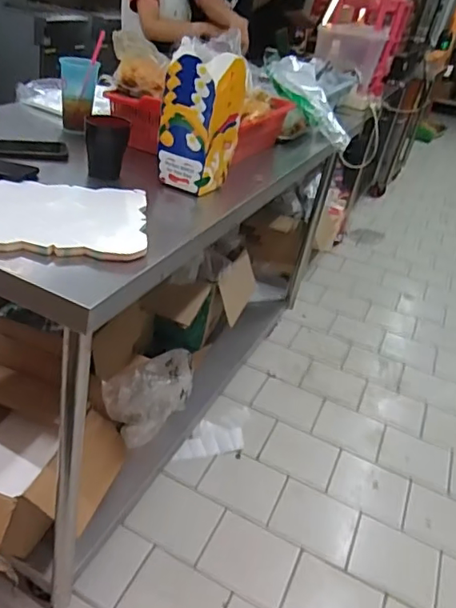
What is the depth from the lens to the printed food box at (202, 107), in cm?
93.4
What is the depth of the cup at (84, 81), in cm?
120.2
